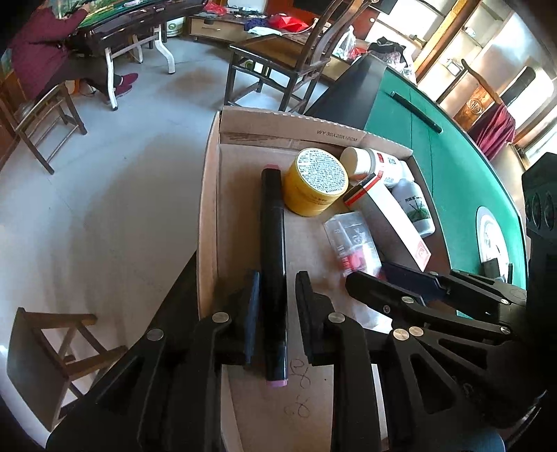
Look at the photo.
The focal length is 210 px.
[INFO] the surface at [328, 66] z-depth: 139.4 cm
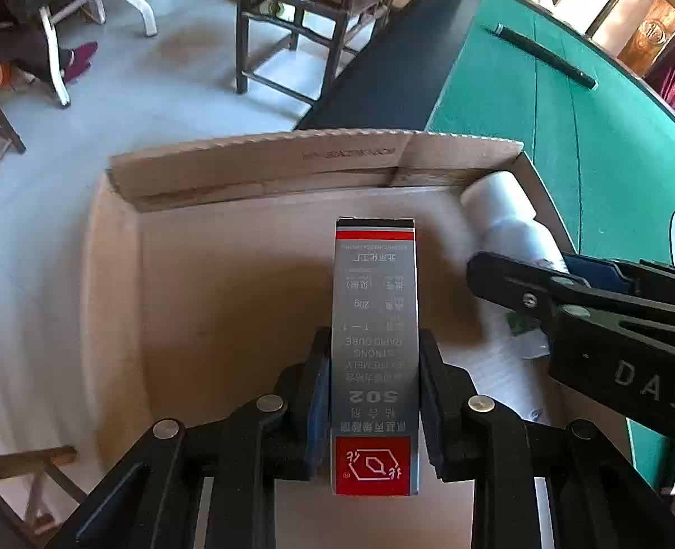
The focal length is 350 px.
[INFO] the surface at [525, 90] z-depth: 26.0 cm
